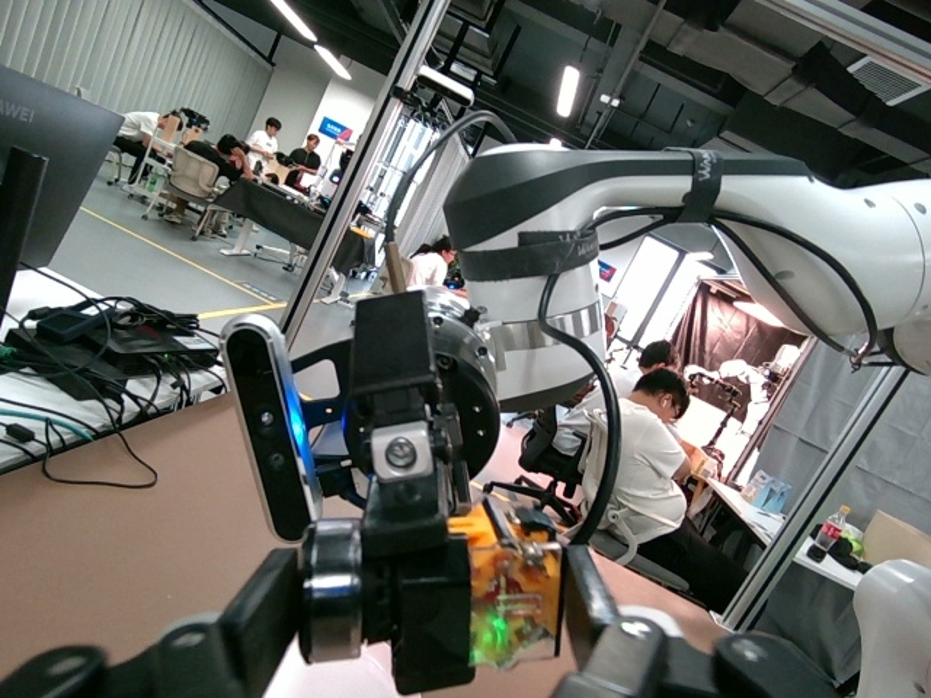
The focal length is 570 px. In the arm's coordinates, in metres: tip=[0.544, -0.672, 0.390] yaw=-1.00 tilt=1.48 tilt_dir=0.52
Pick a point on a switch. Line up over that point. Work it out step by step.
Switch: pixel (515, 591)
Where the gripper would land: (434, 568)
Error right in the image ≈ 0.016 m
Error up in the image ≈ -0.022 m
Image right, in the arm's axes = (cos(yaw), sin(yaw)) = (cos(-1.00), sin(-1.00)) = (0.540, -0.841)
Image up, in the arm's axes = (-sin(yaw), cos(yaw)) = (0.841, 0.540)
Move = error right · image right + error up · image up = 0.016 · (0.540, -0.841) + (-0.022) · (0.841, 0.540) = (-0.010, -0.025) m
Target = tip + move = (0.544, -0.672) + (-0.010, -0.025) = (0.534, -0.697) m
Distance to move = √((-0.010)² + (-0.025)²) = 0.027 m
Lined up to begin with (within 0.02 m)? 0.027 ≥ 0.02, so no
